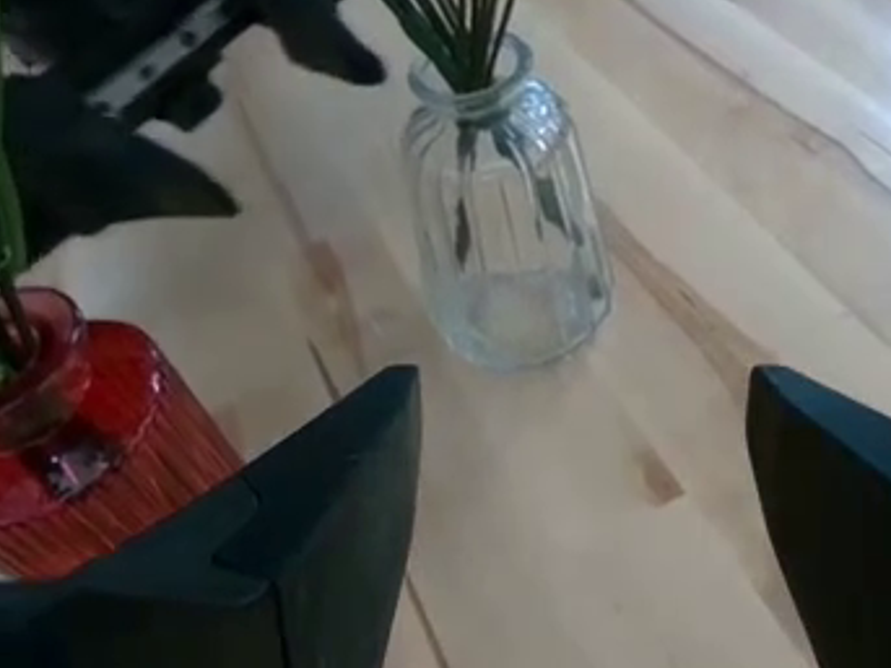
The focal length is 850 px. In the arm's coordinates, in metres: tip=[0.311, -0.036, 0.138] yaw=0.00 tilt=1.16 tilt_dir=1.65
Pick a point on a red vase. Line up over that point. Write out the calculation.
Red vase: at (50, 443)
Where the gripper would land: below the picture
Error right in the picture ≈ -0.108 m
Error up in the picture ≈ 0.025 m
Picture right, in the arm's axes = (cos(yaw), sin(yaw)) = (cos(0.00), sin(0.00)) = (1.000, 0.000)
Picture up, in the arm's axes = (-sin(yaw), cos(yaw)) = (0.000, 1.000)
Move = error right * picture right + error up * picture up = -0.108 * (1.000, 0.000) + 0.025 * (0.000, 1.000) = (-0.108, 0.025) m
Goal = tip + move = (0.311, -0.036) + (-0.108, 0.025) = (0.203, -0.011) m
Length of the move = sqrt((-0.108)^2 + 0.025^2) = 0.111 m
Lined up to begin with (within 0.02 m)? 0.111 >= 0.02, so no
